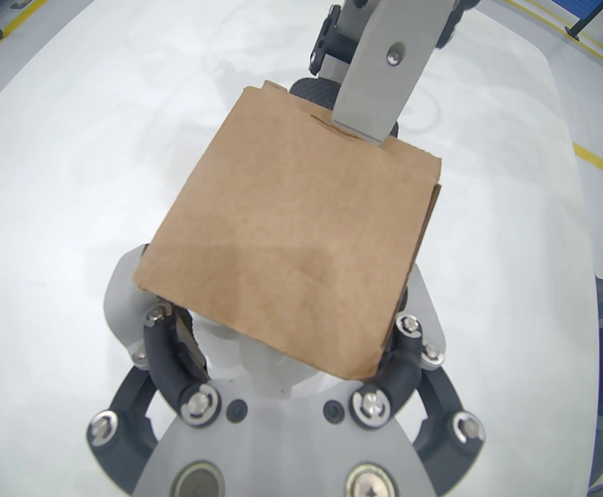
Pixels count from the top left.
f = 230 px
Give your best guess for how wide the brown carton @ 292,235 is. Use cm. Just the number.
8.2

